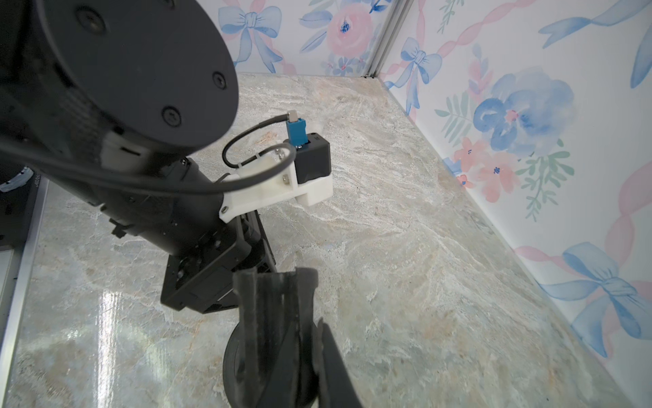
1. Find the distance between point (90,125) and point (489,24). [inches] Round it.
26 inches
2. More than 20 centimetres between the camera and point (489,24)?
Yep
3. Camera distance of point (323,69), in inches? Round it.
27 inches
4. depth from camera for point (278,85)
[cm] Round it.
55 centimetres
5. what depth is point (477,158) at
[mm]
512 millimetres
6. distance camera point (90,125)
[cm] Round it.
8 centimetres
